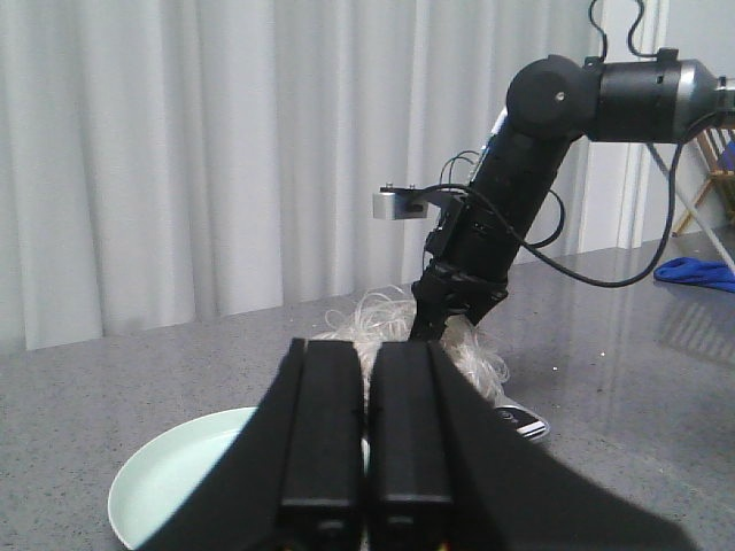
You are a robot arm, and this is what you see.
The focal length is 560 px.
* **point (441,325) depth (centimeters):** 47
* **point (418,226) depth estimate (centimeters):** 94
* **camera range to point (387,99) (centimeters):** 86
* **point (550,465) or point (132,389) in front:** point (550,465)
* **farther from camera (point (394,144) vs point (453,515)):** point (394,144)
